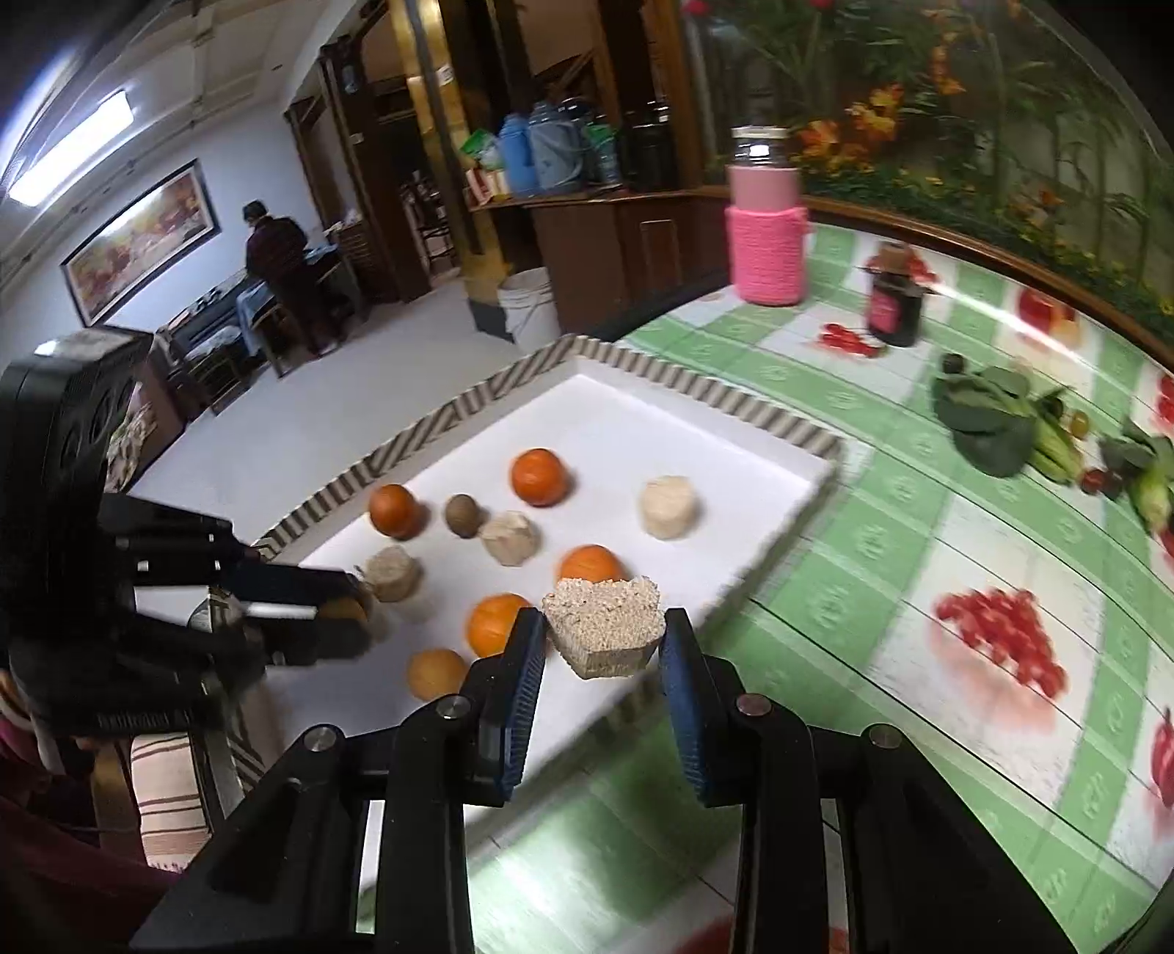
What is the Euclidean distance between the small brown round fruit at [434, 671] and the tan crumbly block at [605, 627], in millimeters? 101 millimeters.
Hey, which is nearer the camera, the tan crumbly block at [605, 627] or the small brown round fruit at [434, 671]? The tan crumbly block.
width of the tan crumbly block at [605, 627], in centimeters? 2.9 centimeters.
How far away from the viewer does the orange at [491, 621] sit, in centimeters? 17.5 centimeters.
